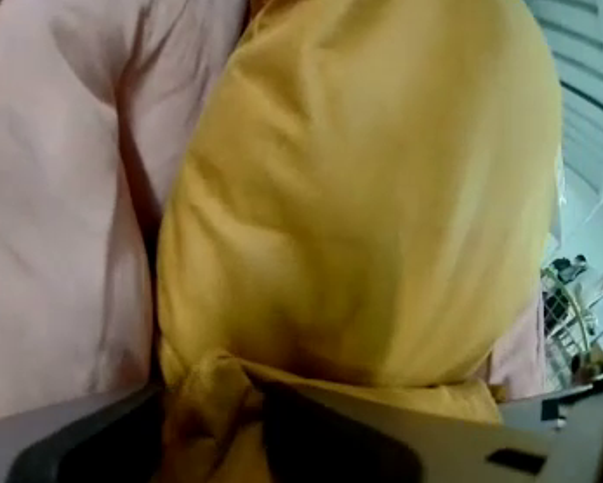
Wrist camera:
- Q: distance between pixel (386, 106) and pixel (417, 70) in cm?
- 2.8 cm
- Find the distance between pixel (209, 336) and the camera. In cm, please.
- 12.9 cm
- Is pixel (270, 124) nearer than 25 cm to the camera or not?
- yep
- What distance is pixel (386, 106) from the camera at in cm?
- 11.7 cm
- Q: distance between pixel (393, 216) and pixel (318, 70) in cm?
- 7.5 cm
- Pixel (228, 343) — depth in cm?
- 13.0 cm
